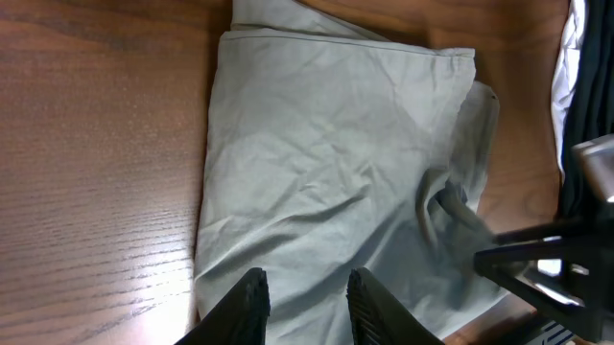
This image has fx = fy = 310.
Which one is more in the foreground, point column 140, row 103 or point column 479, row 129?
A: point column 140, row 103 B: point column 479, row 129
A: point column 140, row 103
